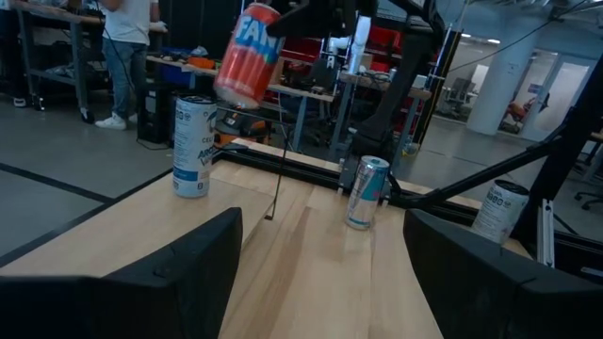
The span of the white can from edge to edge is 5.3 cm.
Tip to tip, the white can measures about 15.9 cm.
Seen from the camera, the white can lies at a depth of 45.6 cm.
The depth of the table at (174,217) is 42.9 cm.
